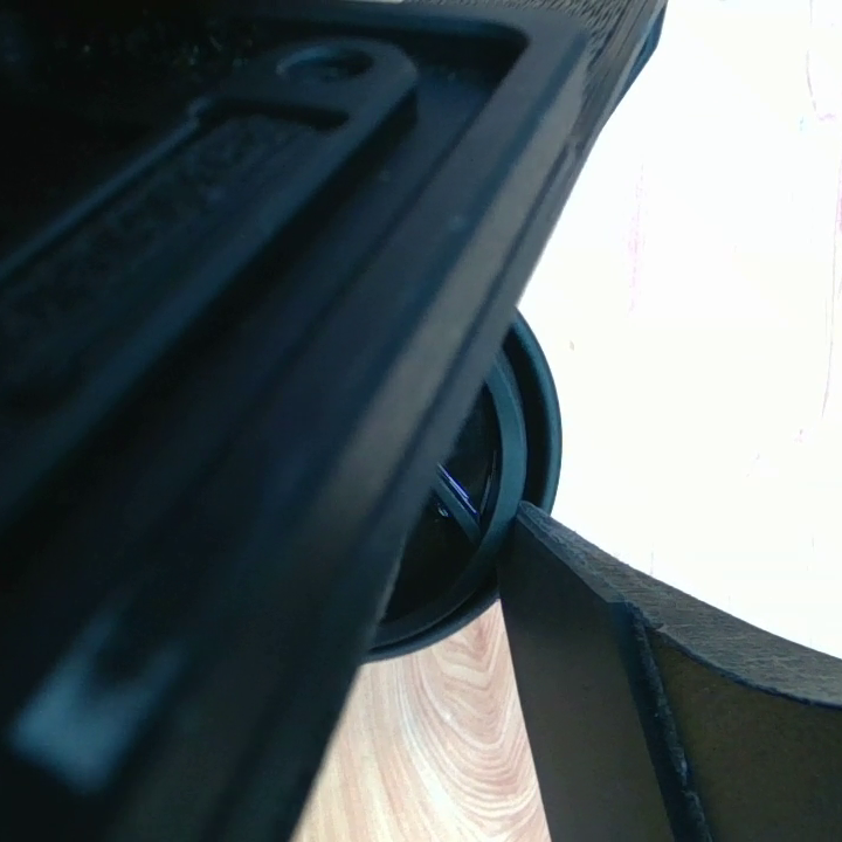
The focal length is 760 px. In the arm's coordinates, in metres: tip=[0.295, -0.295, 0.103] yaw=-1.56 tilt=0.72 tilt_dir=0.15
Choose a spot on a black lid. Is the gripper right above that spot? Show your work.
Black lid: pixel (503, 501)
Going straight down, the gripper lands at: (357, 439)
Gap right in the image ≈ 0.034 m
Gap up in the image ≈ 0.010 m (as if seen from straight overhead; perspective puts the point's pixel below the landing spot)
Image right, in the arm's axes = (cos(yaw), sin(yaw)) = (cos(-1.56), sin(-1.56)) = (0.011, -1.000)
Image up, in the arm's axes = (-sin(yaw), cos(yaw)) = (1.000, 0.011)
Move = gap right × image right + gap up × image up = 0.034 × (0.011, -1.000) + 0.010 × (1.000, 0.011) = (0.010, -0.034) m
New position = tip + move = (0.295, -0.295) + (0.010, -0.034) = (0.305, -0.329) m
Length of the move = √(0.010² + (-0.034)²) = 0.035 m
Lined up (within 0.02 m)? 0.035 ≥ 0.02, so no
